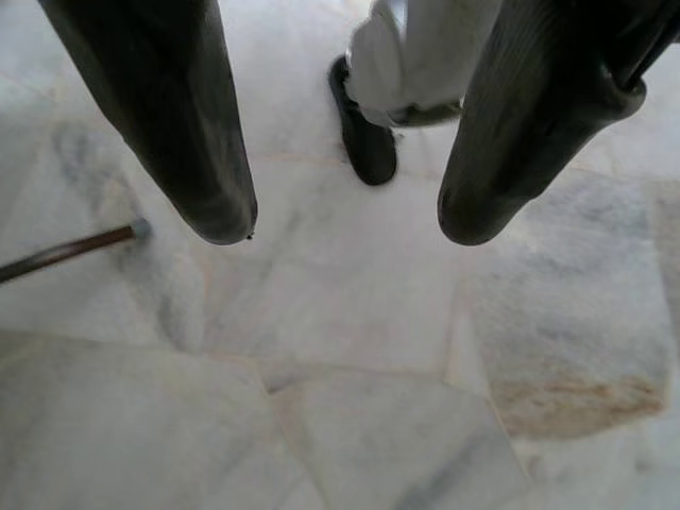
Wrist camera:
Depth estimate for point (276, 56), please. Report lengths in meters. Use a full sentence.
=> From where the picture was taken, point (276, 56) is about 0.611 meters away.
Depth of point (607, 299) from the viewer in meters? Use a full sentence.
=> The camera sees point (607, 299) at a depth of 0.650 meters.
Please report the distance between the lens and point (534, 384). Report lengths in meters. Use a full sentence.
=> Seen from the camera, point (534, 384) lies at a depth of 0.650 meters.
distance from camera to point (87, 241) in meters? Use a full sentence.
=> Looking through the camera, point (87, 241) is about 0.573 meters away.
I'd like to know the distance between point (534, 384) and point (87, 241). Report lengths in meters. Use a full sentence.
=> The distance from point (534, 384) to point (87, 241) is 0.685 meters.
